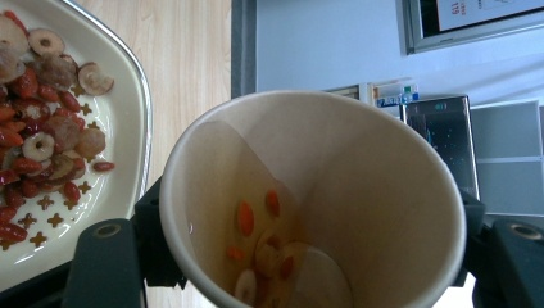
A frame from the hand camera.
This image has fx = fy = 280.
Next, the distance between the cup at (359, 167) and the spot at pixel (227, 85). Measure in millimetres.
Straight line: 421 mm.

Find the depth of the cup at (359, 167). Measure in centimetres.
The depth is 10.2 cm.

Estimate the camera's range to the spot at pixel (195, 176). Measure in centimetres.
I'd say 8.2 cm.

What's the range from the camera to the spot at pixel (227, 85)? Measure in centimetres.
Close to 48.9 cm.

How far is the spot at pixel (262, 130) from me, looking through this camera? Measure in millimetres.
It's about 100 mm away.

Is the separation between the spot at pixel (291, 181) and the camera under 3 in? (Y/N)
N

